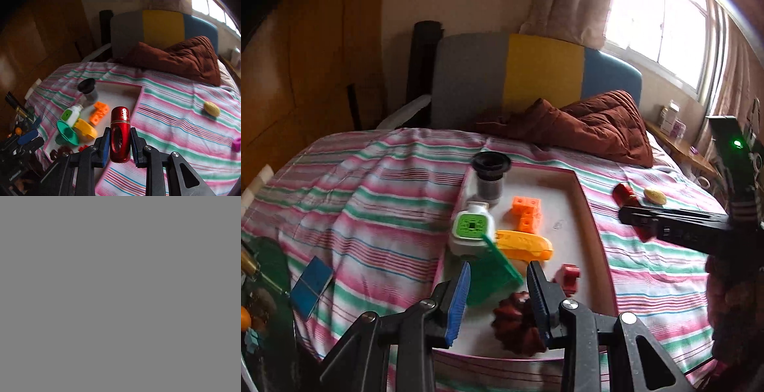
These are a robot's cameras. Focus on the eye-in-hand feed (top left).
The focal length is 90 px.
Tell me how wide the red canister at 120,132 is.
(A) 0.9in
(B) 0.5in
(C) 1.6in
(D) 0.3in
(A) 0.9in

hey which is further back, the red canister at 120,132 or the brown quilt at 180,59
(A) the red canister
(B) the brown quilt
(B) the brown quilt

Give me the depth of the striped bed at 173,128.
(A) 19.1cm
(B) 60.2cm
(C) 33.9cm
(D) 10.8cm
(A) 19.1cm

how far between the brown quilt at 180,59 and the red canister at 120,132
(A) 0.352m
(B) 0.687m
(A) 0.352m

